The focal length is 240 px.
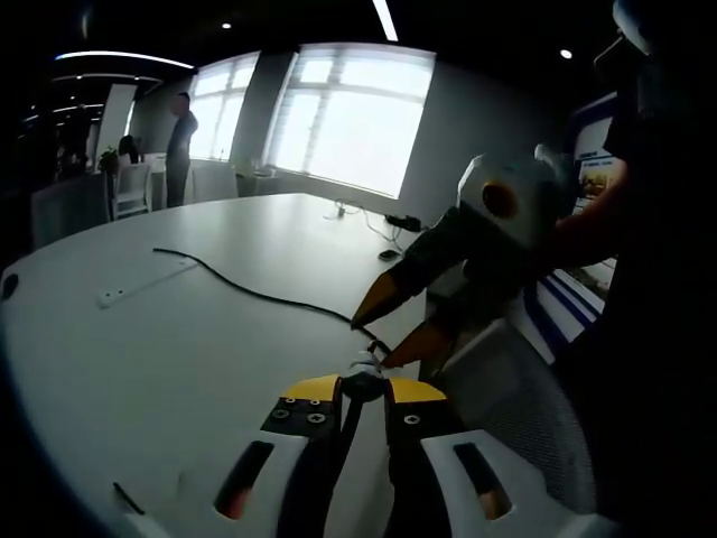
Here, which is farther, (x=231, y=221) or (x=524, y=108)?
(x=524, y=108)

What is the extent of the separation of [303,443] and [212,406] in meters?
0.27

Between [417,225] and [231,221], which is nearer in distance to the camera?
[231,221]

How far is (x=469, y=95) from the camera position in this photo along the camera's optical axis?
65.28 inches

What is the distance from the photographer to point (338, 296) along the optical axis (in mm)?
571

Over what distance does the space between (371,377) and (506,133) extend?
246.8 centimetres

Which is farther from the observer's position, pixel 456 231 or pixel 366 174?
pixel 366 174

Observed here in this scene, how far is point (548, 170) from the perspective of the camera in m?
0.11

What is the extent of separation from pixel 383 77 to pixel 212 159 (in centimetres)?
278.2

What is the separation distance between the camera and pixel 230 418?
0.22 m

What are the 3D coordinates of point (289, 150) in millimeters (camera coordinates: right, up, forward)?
(-891, 1460, 2520)

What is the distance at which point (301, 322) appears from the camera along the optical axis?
44.3 centimetres

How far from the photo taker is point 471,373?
322 millimetres

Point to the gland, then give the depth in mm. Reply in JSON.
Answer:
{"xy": [365, 370], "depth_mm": 113}

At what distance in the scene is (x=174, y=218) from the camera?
0.75 meters

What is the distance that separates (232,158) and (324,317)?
3.29 m

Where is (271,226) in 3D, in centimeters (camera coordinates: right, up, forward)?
(-38.3, 18.5, 93.3)

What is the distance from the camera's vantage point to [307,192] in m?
2.57
